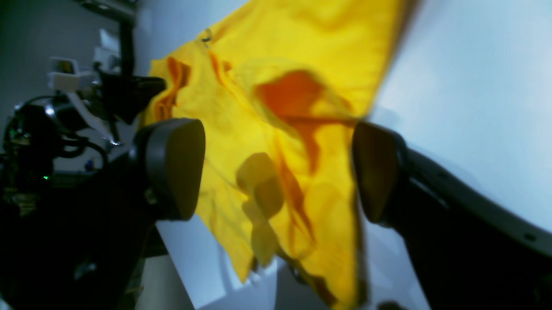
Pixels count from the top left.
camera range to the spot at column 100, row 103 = 36.2 centimeters
